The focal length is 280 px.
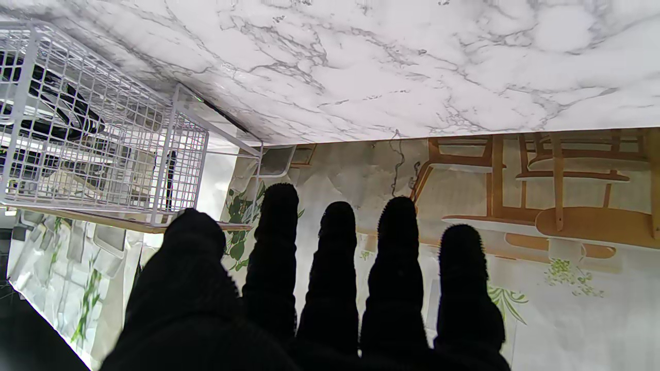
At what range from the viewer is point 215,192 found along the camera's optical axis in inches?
43.47

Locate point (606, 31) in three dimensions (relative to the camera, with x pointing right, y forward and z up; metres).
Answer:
(0.170, 0.165, 0.100)

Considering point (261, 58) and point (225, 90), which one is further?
point (225, 90)

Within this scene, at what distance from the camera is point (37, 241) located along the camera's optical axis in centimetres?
215.3

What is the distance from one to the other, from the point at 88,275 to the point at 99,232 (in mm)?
254

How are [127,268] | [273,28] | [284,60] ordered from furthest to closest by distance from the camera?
[127,268], [284,60], [273,28]

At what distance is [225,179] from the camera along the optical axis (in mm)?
1100

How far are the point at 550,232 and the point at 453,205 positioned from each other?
165 millimetres

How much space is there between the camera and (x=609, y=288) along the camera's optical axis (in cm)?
42.1

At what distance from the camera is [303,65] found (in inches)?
10.20

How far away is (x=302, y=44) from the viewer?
228 millimetres

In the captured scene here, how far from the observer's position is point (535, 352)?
0.44 meters

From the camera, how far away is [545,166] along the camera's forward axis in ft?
1.73

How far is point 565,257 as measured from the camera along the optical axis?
0.46 metres

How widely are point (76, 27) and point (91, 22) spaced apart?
0.03 metres

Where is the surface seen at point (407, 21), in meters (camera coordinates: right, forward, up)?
(0.055, 0.184, 0.116)

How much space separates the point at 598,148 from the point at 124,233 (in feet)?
6.15

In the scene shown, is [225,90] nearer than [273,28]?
No

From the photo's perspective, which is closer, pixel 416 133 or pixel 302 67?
pixel 302 67

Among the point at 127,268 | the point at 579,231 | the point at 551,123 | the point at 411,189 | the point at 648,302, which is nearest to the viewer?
the point at 551,123

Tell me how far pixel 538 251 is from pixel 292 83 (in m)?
0.49

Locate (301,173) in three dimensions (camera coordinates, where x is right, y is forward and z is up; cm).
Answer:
(-6.8, 86.7, 7.3)

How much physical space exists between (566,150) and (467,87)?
0.42 metres
